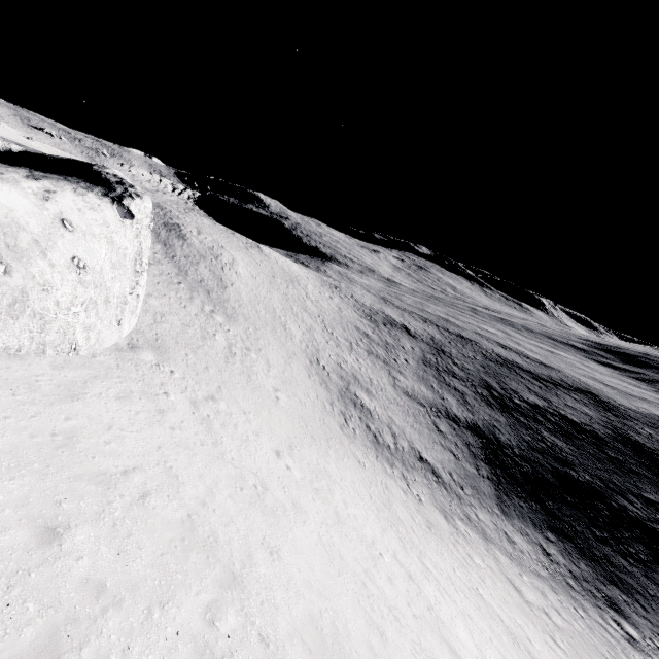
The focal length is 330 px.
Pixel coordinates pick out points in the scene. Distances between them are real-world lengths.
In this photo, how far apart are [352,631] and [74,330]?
14344mm

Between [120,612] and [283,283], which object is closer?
[120,612]

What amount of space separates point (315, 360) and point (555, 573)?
94.1 feet

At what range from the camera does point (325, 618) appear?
9.44 meters

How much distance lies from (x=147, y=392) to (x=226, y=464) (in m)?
4.83

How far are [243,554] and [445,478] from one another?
29.4m

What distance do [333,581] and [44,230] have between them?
16.1m

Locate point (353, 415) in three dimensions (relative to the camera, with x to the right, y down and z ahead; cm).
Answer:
(248, 880, 3372)

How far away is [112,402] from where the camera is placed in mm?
12227

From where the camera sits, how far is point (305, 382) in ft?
108

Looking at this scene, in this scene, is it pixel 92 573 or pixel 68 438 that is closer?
pixel 92 573

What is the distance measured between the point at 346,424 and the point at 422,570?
14.6 m

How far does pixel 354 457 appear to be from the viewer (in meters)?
27.3

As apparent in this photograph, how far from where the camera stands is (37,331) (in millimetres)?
11500

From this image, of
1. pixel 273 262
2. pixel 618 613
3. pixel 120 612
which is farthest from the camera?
pixel 273 262

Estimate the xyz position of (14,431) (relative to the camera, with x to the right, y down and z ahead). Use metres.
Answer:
(-7.85, 2.56, 8.22)

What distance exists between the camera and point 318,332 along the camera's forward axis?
45.9 m

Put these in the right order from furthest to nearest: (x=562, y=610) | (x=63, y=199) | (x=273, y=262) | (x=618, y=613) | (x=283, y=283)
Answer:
(x=273, y=262) → (x=283, y=283) → (x=618, y=613) → (x=562, y=610) → (x=63, y=199)

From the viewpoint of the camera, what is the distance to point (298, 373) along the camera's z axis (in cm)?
3331

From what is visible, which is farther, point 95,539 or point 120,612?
point 95,539

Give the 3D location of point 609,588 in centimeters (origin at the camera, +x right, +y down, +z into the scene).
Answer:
(2376, 2201, 2800)

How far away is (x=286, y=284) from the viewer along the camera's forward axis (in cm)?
5272

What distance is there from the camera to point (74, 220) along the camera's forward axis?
13297 millimetres
